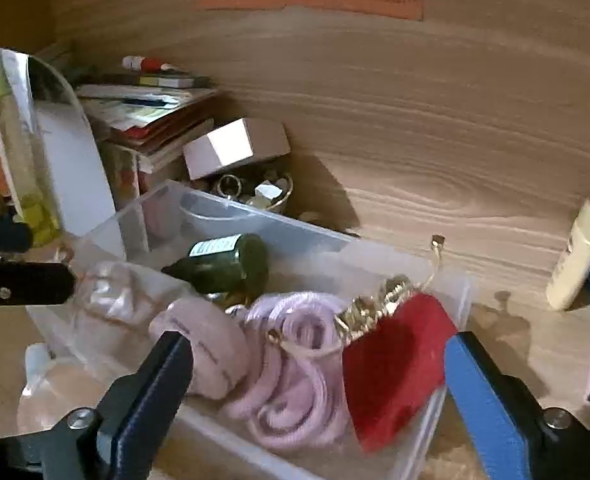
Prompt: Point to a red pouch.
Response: x=397, y=375

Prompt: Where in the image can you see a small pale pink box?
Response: x=237, y=146

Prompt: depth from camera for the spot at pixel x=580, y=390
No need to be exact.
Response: 22 cm

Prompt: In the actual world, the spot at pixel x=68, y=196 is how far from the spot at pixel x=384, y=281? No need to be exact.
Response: 32 cm

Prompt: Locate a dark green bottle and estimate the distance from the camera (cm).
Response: x=227, y=263, 27 cm

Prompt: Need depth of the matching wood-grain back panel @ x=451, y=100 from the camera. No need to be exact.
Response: 28 cm

